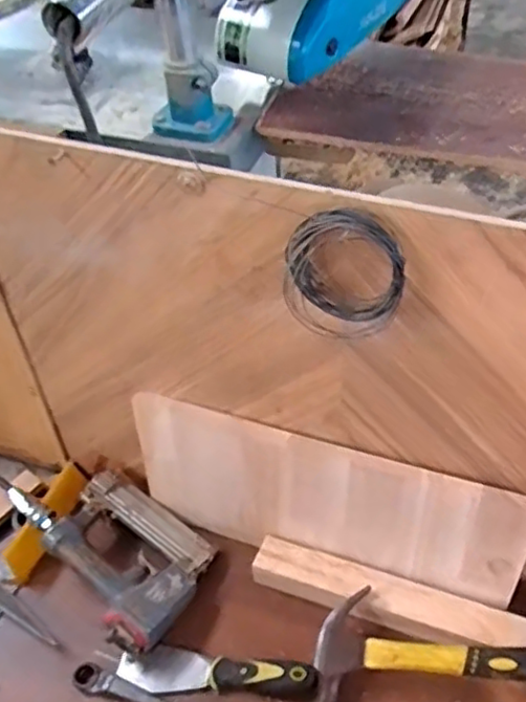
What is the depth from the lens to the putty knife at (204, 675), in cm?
70.3
